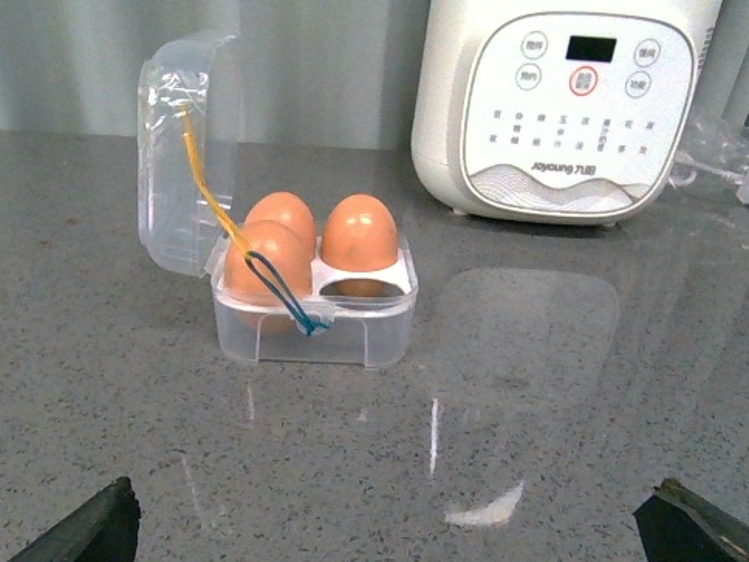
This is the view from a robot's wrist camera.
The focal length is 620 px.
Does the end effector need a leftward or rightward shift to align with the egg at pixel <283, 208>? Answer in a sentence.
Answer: The lateral correction needed for the egg at pixel <283, 208> is to the left.
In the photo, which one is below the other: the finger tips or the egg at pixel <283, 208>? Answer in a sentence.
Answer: The finger tips appear below the egg at pixel <283, 208> in the photo.
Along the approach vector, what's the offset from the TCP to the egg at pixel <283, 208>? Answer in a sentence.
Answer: In the pointing direction, the distance still to close between the jaws and the egg at pixel <283, 208> is 9 inches.
